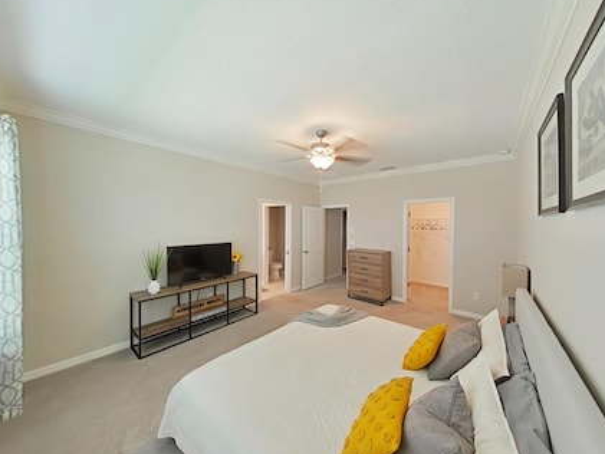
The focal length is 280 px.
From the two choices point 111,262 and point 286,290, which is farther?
point 286,290

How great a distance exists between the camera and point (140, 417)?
2174 mm

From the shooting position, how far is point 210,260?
4.06 meters

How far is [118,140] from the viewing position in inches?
128

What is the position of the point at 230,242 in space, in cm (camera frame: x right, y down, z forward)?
(-106, 23, 444)

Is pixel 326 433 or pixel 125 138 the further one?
pixel 125 138

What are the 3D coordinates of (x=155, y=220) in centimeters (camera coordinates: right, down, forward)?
(-174, -8, 357)

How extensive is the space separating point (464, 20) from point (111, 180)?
11.4 ft

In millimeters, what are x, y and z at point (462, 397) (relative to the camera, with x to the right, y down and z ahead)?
(688, 724, 1153)

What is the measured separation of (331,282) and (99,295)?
4.29m

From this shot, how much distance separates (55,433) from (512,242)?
5091 mm

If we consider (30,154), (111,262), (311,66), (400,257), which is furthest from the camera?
(400,257)

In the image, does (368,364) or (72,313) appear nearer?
(368,364)

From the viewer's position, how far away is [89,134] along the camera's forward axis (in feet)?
10.0

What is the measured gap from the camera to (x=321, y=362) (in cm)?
193

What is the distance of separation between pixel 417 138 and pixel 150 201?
323 cm

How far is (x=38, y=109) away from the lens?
2.71 meters

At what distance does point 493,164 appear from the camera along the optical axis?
387 cm

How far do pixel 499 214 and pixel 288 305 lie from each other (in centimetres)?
354

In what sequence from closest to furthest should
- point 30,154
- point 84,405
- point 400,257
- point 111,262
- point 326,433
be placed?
1. point 326,433
2. point 84,405
3. point 30,154
4. point 111,262
5. point 400,257

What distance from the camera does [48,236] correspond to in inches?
113

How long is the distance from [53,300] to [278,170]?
338 centimetres

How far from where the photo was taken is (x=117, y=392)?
2.50m
